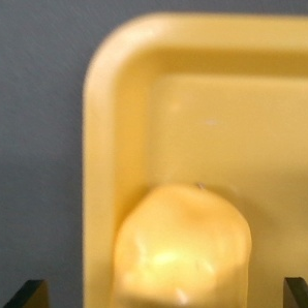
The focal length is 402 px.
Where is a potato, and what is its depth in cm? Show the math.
Pixel: (179, 299)
Edges: (111, 280), (247, 295)
Span in pixels = √((247 − 111)² + (295 − 280)²) = 137 px
Real span ≈ 6.0 cm
Depth = focal length × real span ÷ span in pixels = 402 × 6.0 ÷ 137 = 17.6 cm
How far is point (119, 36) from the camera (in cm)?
18.0
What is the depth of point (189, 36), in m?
0.18
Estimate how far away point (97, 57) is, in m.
0.18
